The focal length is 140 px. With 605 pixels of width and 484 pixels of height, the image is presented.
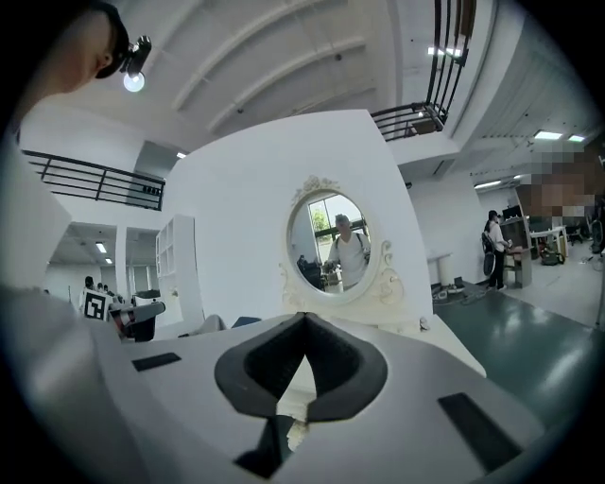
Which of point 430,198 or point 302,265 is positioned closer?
point 302,265

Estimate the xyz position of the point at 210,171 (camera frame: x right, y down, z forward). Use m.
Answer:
(-1.095, -0.823, 1.372)

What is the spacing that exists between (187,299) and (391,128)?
4314mm

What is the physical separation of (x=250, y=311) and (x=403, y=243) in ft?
3.542

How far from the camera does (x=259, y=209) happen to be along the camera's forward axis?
38.06 inches

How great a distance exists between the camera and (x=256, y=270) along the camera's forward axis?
0.955 metres

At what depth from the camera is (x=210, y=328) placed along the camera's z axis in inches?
43.18

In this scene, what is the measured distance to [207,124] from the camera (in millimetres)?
3373

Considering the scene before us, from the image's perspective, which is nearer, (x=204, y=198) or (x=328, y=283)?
(x=328, y=283)

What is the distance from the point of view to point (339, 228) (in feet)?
2.435

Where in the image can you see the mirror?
(336, 247)

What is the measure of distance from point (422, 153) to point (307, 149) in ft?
7.396

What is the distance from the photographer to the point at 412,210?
1.905ft

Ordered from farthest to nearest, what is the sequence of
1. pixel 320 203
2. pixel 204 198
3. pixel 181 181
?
pixel 181 181 > pixel 204 198 > pixel 320 203

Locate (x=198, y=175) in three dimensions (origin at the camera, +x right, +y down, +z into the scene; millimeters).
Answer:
(-1421, -896, 1531)

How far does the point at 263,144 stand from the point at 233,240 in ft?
2.748

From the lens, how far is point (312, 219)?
81.0cm

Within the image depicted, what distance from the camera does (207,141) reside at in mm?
3766
